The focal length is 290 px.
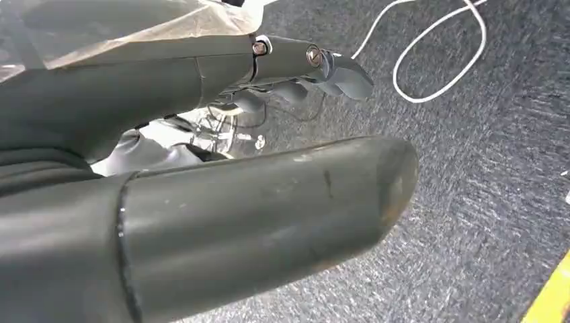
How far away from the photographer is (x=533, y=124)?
1.687 feet

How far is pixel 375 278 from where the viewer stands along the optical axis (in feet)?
2.058

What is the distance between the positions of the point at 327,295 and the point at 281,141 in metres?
0.472

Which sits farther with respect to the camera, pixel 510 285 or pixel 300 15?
pixel 300 15

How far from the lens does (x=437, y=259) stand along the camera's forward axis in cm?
56.0

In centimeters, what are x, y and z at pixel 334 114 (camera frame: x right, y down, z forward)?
(12.0, -14.8, 82.4)

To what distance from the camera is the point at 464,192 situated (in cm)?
55.9

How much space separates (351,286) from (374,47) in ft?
2.033

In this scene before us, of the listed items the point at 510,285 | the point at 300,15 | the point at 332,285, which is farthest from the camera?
the point at 300,15

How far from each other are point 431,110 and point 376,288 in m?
0.409

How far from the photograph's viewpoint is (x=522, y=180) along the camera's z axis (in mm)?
505

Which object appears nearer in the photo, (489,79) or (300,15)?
(489,79)

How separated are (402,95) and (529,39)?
0.824ft

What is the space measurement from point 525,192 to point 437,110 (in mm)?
232

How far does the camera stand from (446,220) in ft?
1.864

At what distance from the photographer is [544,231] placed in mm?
470

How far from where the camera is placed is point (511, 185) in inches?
20.18

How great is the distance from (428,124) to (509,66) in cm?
17.8

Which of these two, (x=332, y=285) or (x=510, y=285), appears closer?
(x=510, y=285)

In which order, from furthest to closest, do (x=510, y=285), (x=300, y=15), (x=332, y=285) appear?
(x=300, y=15), (x=332, y=285), (x=510, y=285)

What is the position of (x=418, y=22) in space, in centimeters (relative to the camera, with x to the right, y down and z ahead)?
(31.6, -36.1, 71.9)

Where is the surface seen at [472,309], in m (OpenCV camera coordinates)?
(0.318, 0.250, 0.504)

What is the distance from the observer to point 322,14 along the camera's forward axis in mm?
963
